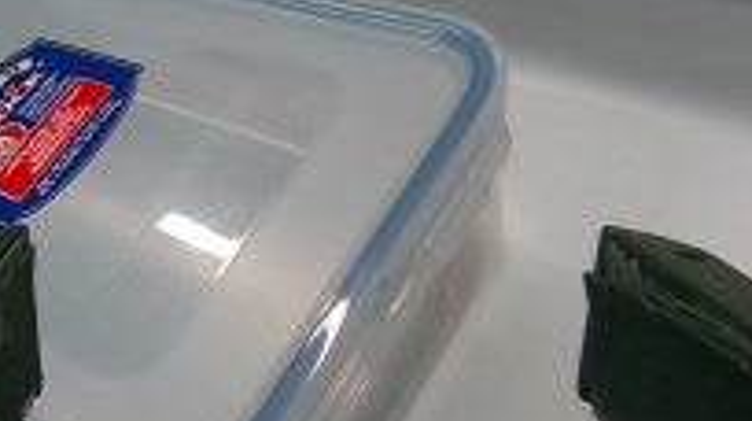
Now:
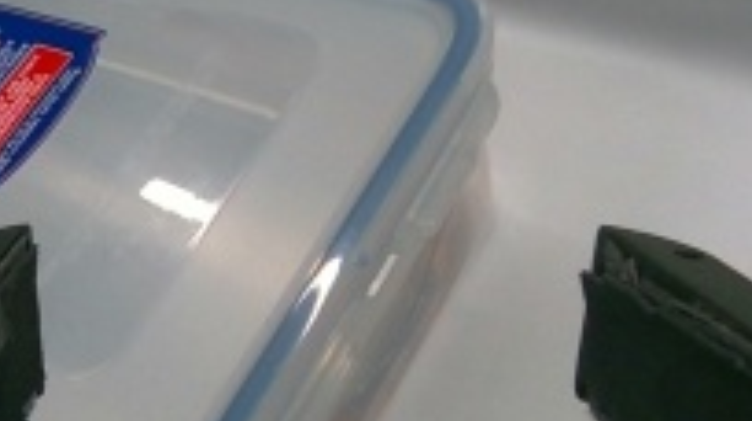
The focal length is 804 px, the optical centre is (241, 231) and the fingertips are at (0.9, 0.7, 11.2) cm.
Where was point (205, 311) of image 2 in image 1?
[235, 327]
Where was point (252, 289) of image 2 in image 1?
[279, 307]
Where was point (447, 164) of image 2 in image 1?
[462, 197]
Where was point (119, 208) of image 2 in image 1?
[155, 231]
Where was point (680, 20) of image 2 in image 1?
[686, 70]
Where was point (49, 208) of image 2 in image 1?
[86, 230]
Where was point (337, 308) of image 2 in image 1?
[359, 325]
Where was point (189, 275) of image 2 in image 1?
[220, 293]
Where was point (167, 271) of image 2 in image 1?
[199, 289]
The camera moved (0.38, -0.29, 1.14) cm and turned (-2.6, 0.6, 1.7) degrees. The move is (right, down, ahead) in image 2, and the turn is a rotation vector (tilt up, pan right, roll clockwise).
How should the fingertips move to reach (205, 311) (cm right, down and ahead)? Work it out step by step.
Same point in image 1: (235, 327)
Lens distortion: small
With the camera's turn undone = (235, 327) rotated by (2.6, -0.6, -1.7) degrees = (229, 290)
Shift in x = 229 - 205 = 24 px
Pixels from centre = 229 - 241 = -12 px
Depth = (focal length · move right - pixels from centre · move ahead) / shift = (804 · 0.38 - (-12) · 1.14) / 24 = (305.52 - (-13.68)) / 24 = 319.2 / 24 = 13.3 cm
Right of the camera = (x - centre x) · depth / focal length = (205 - 241) · 13.3 / 804 = -0.6 cm
Down from the camera = (y - centre y) · depth / focal length = (311 - 231) · 13.3 / 804 = 1.3 cm
Offset = (right, down, depth) - fingertips = (-0.6, 1.3, 13.3) - (0.9, 0.7, 11.2) = (-1.5, 0.6, 2.1) cm
Between the fingers? no
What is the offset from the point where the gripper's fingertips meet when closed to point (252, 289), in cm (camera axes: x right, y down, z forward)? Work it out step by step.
Same point in image 1: (279, 307)
Lens distortion: small
With the camera's turn undone = (279, 307) rotated by (2.6, -0.6, -1.7) degrees = (272, 269)
Shift in x = 272 - 252 = 20 px
Pixels from centre = 272 - 241 = 31 px
Depth = (focal length · move right - pixels from centre · move ahead) / shift = (804 · 0.38 - 31 · 1.14) / 20 = (305.52 - 35.34) / 20 = 270.18 / 20 = 13.5 cm
Right of the camera = (x - centre x) · depth / focal length = (252 - 241) · 13.5 / 804 = 0.2 cm
Down from the camera = (y - centre y) · depth / focal length = (289 - 231) · 13.5 / 804 = 1.0 cm
Offset = (right, down, depth) - fingertips = (0.2, 1.0, 13.5) - (0.9, 0.7, 11.2) = (-0.7, 0.3, 2.3) cm
Between the fingers? no
